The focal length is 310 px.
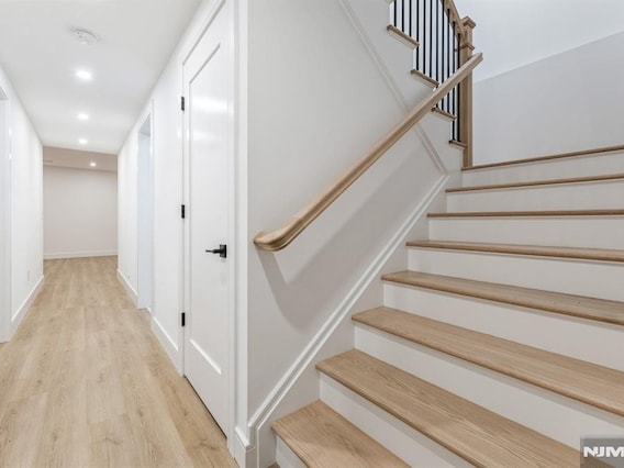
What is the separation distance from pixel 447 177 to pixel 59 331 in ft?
12.0

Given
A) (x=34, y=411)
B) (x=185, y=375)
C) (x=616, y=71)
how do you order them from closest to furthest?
(x=34, y=411), (x=185, y=375), (x=616, y=71)

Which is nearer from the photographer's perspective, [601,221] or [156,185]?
[601,221]

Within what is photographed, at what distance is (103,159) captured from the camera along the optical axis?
23.2 feet

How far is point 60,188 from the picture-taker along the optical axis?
305 inches

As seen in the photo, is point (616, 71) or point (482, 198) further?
point (616, 71)

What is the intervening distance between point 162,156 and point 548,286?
2756 mm

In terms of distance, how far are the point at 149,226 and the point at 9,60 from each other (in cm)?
189

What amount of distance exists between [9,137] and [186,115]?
198cm

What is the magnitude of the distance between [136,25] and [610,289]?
2.88 metres

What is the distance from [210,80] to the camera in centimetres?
167

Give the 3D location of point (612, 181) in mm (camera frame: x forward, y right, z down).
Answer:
(1644, 1499, -261)

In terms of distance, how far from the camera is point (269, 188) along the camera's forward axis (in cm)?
134

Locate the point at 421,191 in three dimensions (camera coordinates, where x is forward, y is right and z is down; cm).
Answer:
(213, 72, -28)

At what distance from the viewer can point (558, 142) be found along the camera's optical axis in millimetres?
3007

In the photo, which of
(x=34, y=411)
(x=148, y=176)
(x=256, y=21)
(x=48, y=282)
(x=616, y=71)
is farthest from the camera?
(x=48, y=282)

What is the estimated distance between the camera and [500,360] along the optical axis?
1137mm

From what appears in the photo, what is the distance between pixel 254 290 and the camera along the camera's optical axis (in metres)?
1.31

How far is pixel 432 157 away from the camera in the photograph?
222 cm

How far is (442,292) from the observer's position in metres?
1.52

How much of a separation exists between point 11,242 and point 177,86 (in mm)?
2172

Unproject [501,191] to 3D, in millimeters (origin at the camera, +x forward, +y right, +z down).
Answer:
(2037, 1188, -266)
